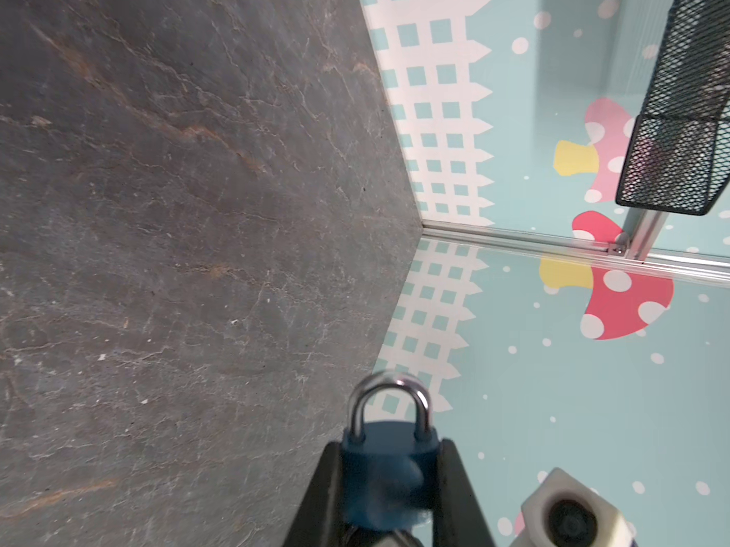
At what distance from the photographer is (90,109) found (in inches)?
8.84

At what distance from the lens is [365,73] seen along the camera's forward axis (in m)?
0.484

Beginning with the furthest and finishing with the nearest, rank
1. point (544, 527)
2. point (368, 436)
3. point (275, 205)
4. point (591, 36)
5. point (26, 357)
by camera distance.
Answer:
1. point (591, 36)
2. point (275, 205)
3. point (26, 357)
4. point (544, 527)
5. point (368, 436)

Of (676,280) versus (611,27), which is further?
(676,280)

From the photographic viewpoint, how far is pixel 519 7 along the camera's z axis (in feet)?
1.379

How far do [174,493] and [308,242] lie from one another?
26.9cm

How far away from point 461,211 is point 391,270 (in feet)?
0.736

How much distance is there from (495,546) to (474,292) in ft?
2.362

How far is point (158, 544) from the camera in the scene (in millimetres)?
322

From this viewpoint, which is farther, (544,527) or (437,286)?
(437,286)

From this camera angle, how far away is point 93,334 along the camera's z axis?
9.78 inches

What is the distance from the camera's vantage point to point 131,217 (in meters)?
0.256

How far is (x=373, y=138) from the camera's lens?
53.5cm

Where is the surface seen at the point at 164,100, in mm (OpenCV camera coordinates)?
(-147, -119, 261)

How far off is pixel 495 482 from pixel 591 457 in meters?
0.156

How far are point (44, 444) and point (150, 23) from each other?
0.884 ft

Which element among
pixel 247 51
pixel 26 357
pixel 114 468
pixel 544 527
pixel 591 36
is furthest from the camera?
pixel 591 36

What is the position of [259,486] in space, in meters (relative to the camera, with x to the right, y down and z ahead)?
(-0.127, 0.242, 0.433)

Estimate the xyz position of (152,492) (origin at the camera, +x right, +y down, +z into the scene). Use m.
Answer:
(-0.179, 0.174, 0.308)

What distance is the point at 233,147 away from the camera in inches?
12.54

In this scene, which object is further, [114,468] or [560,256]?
[560,256]

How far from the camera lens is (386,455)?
0.085m

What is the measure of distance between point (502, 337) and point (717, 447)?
33.6 centimetres
